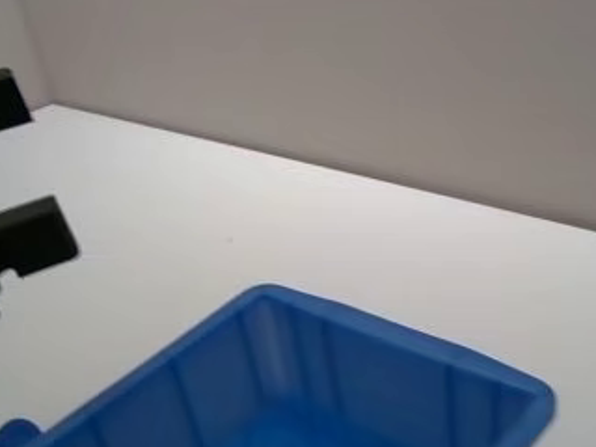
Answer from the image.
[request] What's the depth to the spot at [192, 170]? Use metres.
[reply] 0.721 metres
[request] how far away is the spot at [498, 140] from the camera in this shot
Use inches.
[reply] 21.9 inches
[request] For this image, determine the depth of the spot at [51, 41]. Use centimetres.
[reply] 91.1 centimetres
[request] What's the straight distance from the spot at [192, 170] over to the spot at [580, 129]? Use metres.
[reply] 0.366 metres
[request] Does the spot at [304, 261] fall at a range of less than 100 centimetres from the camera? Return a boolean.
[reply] True
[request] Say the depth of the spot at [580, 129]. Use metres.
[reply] 0.506 metres
